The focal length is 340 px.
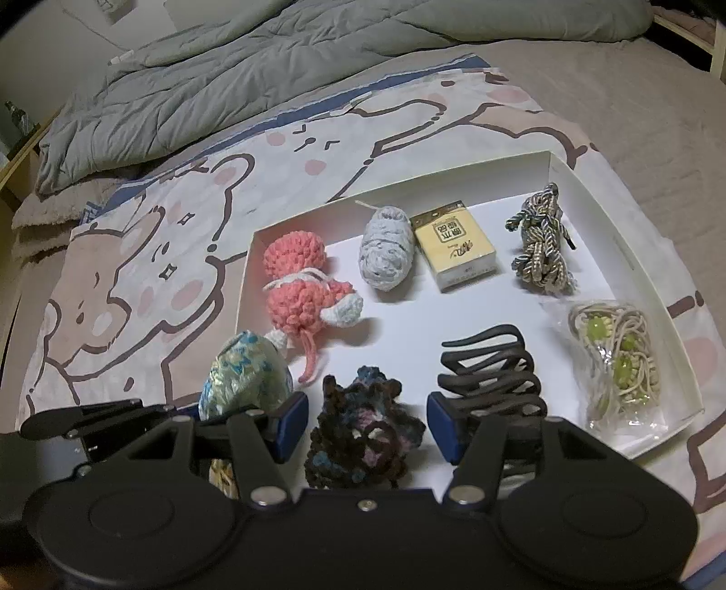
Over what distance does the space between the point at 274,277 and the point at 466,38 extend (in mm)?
716

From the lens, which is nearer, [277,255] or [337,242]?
[277,255]

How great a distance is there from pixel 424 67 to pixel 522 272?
538mm

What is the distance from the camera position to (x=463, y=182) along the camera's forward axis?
302 millimetres

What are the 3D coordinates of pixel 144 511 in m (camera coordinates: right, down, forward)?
(-0.040, 0.035, 0.042)

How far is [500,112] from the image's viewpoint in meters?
0.376

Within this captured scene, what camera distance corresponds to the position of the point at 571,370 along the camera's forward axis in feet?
0.719

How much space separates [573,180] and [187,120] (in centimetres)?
77.6

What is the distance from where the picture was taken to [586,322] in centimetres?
18.8

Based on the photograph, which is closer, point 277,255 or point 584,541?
point 584,541

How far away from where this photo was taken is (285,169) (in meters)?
0.450

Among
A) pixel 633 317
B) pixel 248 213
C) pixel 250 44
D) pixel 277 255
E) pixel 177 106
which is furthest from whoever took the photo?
pixel 250 44

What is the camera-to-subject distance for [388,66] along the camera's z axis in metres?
0.575

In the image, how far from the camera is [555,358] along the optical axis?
0.747 feet

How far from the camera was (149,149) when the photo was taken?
0.617m

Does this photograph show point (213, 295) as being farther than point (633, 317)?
Yes

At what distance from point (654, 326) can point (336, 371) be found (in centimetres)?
25.0

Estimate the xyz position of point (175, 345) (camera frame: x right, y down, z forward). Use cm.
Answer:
(-22.4, 3.4, 34.3)

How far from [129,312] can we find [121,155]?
0.497 m

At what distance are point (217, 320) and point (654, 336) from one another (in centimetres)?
40.2

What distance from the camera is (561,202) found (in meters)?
0.288

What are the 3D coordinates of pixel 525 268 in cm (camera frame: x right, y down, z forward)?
(12.0, -3.6, 24.1)

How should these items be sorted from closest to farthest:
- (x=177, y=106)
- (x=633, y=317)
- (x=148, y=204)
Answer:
1. (x=633, y=317)
2. (x=148, y=204)
3. (x=177, y=106)
